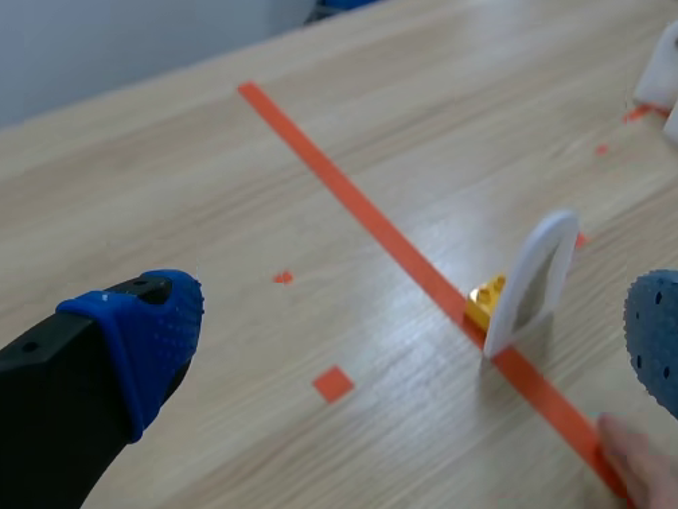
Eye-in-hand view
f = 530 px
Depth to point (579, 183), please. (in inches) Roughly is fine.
17 in
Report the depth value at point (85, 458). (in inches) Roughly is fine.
3 in
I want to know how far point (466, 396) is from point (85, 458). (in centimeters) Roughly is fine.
26 cm
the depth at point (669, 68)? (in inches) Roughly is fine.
18 in
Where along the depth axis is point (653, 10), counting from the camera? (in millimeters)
616 mm
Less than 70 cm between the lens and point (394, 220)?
yes
